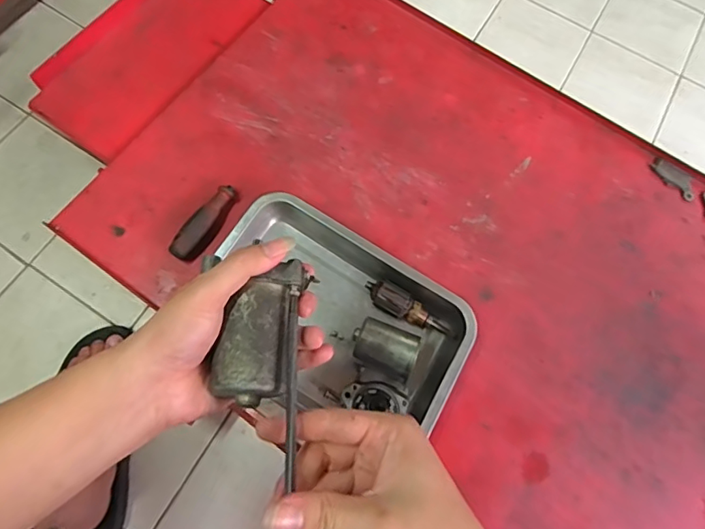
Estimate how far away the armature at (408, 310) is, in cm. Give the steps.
Edges: (366, 287), (450, 329)
Real span ≈ 11.8 cm
Span in pixels = √((450 − 366)² + (329 − 287)²) = 94 px
Focal length ≈ 510 px
Distance from the camera = focal length × real span ÷ span in pixels = 510 × 11.8 ÷ 94 = 64.0 cm
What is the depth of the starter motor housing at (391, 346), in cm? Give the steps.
Edges: (354, 334), (415, 363)
Real span ≈ 8.0 cm
Span in pixels = √((415 − 354)² + (363 − 334)²) = 68 px
Distance from the camera = focal length × real span ÷ span in pixels = 510 × 8.0 ÷ 68 = 60.0 cm
